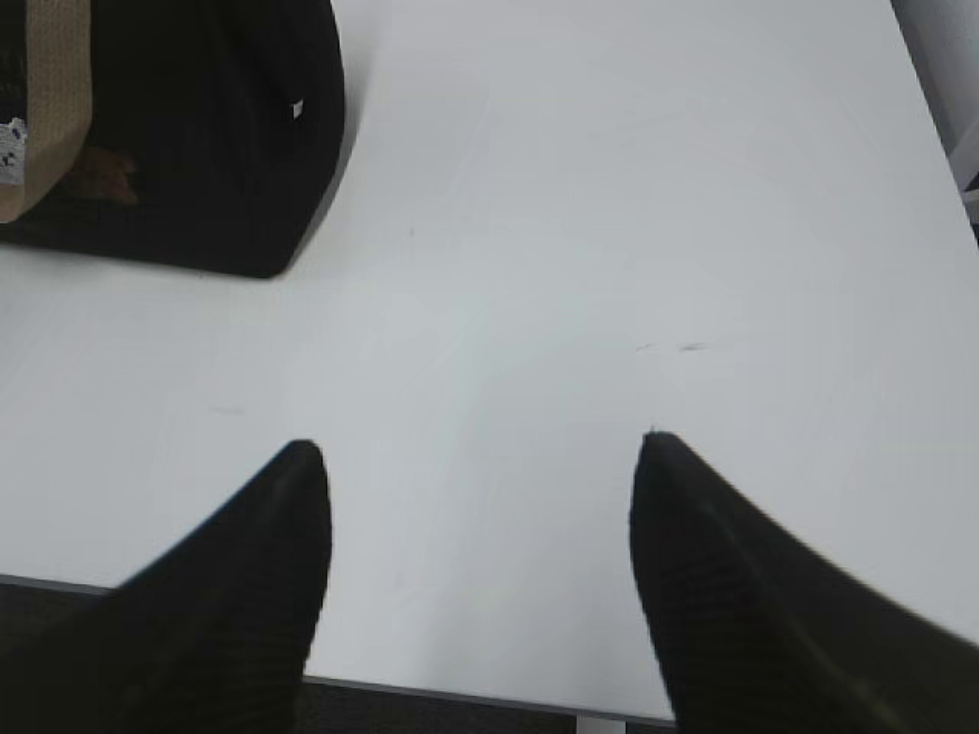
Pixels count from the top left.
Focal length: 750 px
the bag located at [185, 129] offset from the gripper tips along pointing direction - 27 centimetres.
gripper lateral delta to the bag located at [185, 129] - Left 14 centimetres.
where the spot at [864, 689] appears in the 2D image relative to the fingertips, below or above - Below.
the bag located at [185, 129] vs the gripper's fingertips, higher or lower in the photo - Higher.
